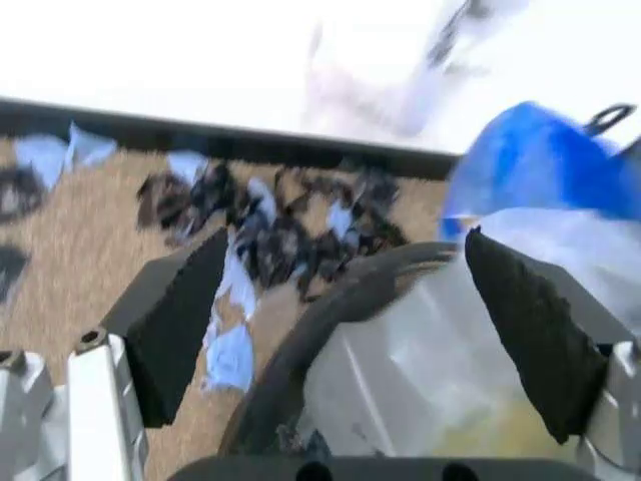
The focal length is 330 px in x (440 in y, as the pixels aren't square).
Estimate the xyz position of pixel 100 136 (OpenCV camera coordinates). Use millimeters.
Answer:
(-283, -104, 416)

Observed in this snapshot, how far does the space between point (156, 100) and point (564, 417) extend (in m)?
0.44

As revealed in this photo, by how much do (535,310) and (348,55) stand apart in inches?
8.88

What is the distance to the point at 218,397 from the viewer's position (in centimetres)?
37.3

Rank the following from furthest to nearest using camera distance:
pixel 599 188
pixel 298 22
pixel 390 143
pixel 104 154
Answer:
pixel 390 143
pixel 104 154
pixel 298 22
pixel 599 188

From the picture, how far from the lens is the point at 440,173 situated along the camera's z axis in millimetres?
567

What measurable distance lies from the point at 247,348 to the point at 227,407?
55 mm

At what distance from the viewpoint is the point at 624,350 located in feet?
0.24

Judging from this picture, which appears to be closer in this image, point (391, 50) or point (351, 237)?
point (391, 50)

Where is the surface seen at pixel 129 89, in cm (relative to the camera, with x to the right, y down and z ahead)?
(-22.5, -13.7, 38.1)

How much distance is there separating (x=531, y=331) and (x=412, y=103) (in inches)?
7.75

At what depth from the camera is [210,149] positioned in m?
0.46

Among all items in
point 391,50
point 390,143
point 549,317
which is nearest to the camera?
point 549,317

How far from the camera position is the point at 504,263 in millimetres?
107

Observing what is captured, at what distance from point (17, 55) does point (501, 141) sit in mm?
464

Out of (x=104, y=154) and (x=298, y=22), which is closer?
(x=298, y=22)

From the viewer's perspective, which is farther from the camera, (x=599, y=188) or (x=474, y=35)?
(x=474, y=35)

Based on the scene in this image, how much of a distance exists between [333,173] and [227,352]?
0.840 feet

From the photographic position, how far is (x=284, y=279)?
16.89 inches

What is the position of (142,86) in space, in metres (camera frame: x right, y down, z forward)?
(-0.209, -0.139, 0.380)

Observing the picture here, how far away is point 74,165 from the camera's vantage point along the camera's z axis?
0.41 m

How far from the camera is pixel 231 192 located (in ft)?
1.49

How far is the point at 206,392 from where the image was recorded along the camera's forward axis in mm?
371
